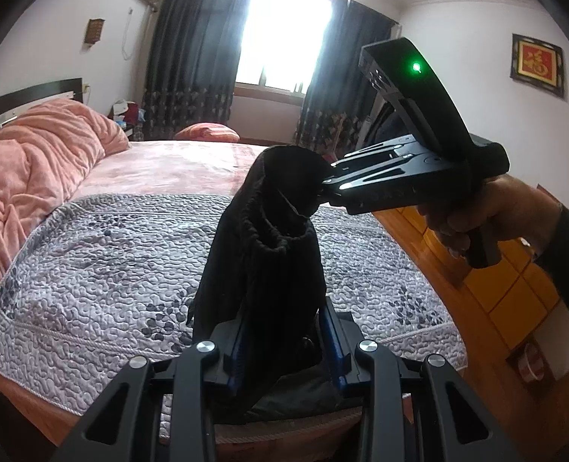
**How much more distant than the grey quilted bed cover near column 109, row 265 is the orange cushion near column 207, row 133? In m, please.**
1.33

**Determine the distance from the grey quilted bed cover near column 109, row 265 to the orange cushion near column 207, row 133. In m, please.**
1.63

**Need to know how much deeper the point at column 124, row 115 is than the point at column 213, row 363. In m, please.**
1.71

